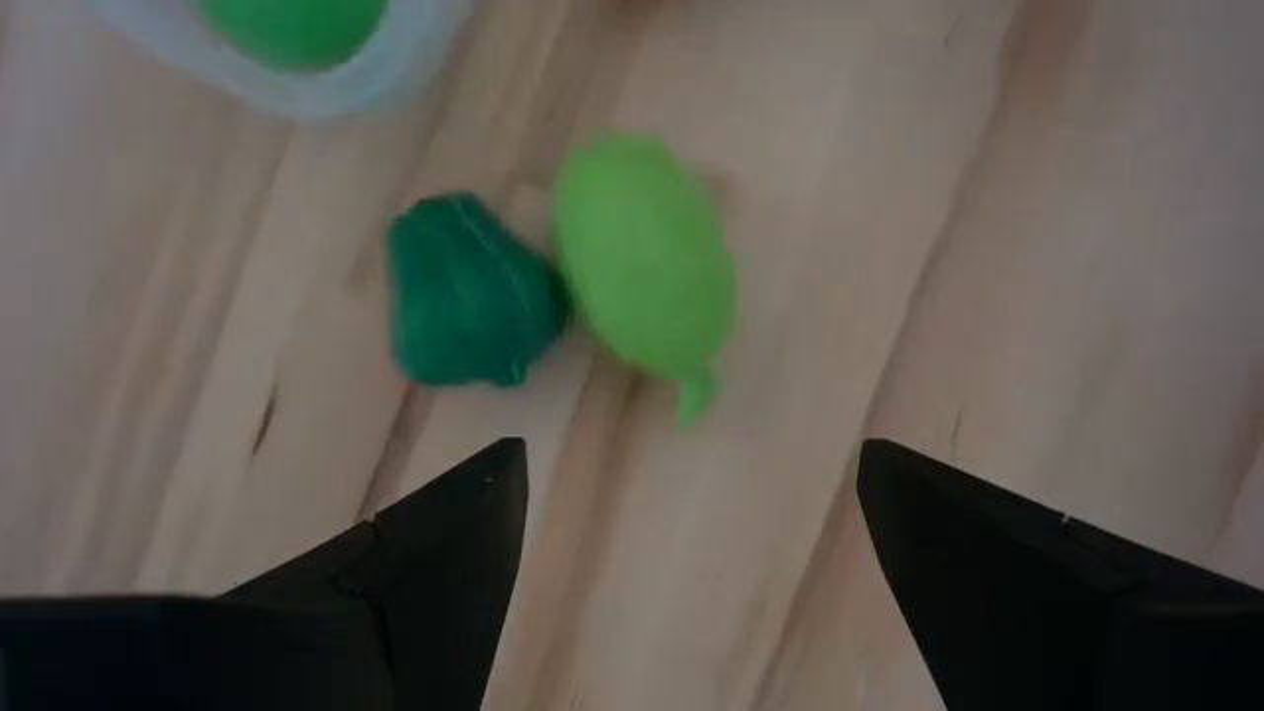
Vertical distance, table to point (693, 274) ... 3.8 cm
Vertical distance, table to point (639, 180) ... 3.7 cm
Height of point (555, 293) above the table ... 3.0 cm
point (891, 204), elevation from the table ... 0.0 cm
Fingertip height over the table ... 10.1 cm
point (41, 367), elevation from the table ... 0.0 cm
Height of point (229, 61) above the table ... 6.7 cm
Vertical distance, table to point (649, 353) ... 3.8 cm
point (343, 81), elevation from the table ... 6.9 cm
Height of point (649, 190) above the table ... 3.8 cm
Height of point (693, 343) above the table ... 3.7 cm
